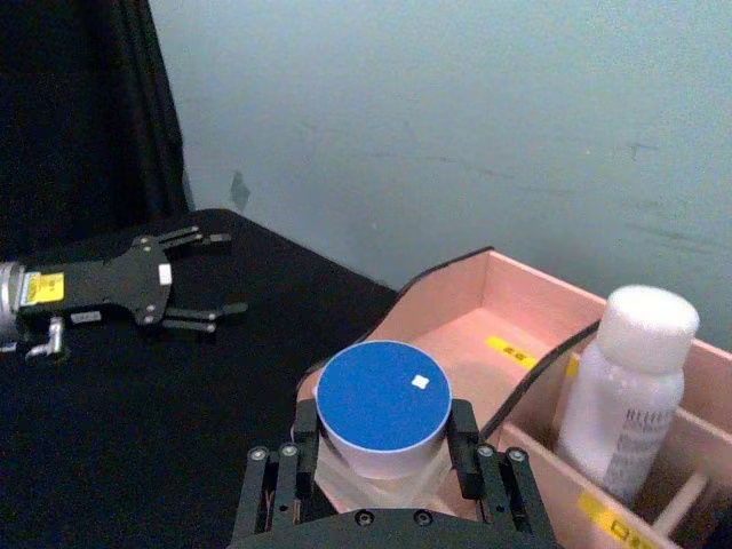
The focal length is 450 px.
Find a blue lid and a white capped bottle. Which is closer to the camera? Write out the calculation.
Blue lid: at (381, 402), depth ≈ 15.1 cm
White capped bottle: at (627, 390), depth ≈ 19.6 cm
Comparison: 15.1 < 19.6
Closer to the camera: blue lid
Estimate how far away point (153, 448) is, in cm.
36.4
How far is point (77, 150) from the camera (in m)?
0.823
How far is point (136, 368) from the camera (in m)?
0.450
